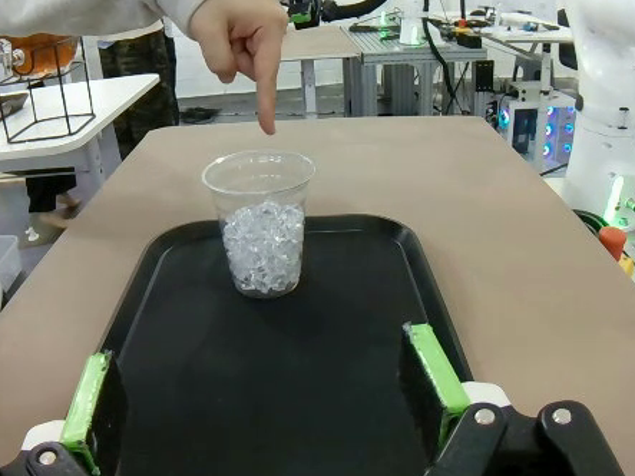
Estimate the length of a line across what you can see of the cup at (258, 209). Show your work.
Actual size ≈ 12.7 cm
Edge pixels: (258, 151), (258, 297)
Apparent size = 297 - 151 = 146 px
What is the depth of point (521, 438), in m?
0.090
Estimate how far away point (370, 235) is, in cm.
51.6
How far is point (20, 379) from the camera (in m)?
0.358
